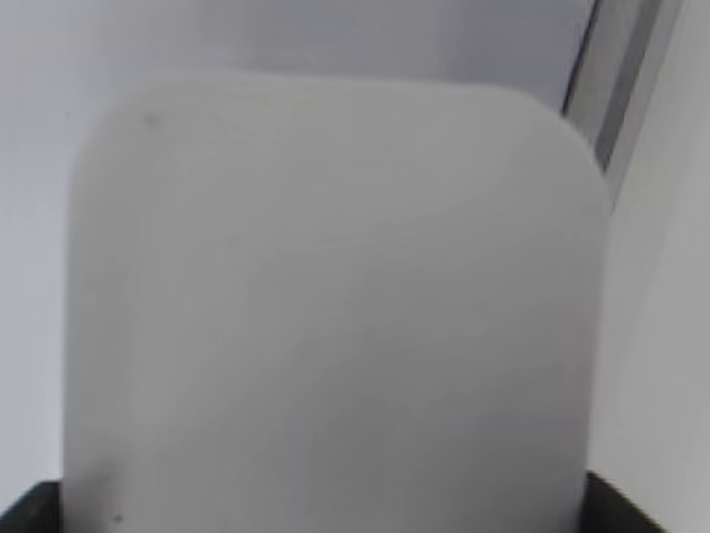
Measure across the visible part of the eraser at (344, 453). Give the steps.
Actual size ≈ 5.9 cm
Endpoints: (66, 448), (584, 459)
Size in pixels = √((584 − 66)² + (459 − 448)²) = 518 px
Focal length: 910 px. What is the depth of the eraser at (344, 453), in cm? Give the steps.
Distance = focal length × actual size ÷ size in pixels = 910 × 5.9 ÷ 518 = 10.4 cm
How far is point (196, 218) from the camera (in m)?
0.099
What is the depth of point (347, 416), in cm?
10.2
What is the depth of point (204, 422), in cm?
10.2
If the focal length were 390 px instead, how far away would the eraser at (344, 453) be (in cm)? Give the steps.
Distance = focal length × actual size ÷ size in pixels = 390 × 5.9 ÷ 518 = 4.4 cm
